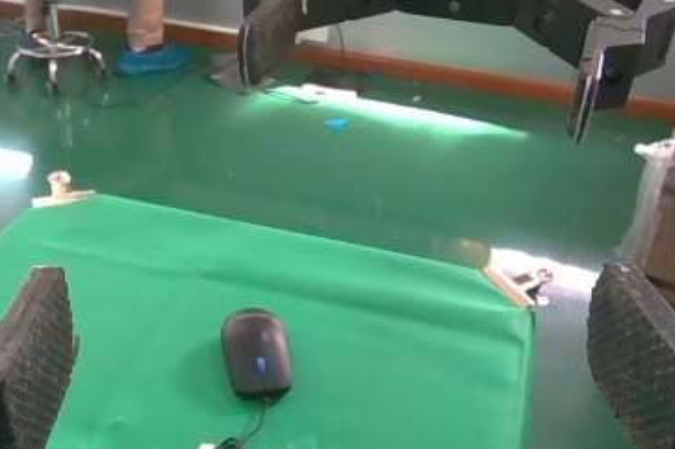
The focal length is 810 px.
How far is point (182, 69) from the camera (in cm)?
412.4
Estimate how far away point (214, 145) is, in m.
3.390
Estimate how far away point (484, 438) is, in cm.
71.6
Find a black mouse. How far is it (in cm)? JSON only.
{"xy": [256, 353], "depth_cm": 75.5}
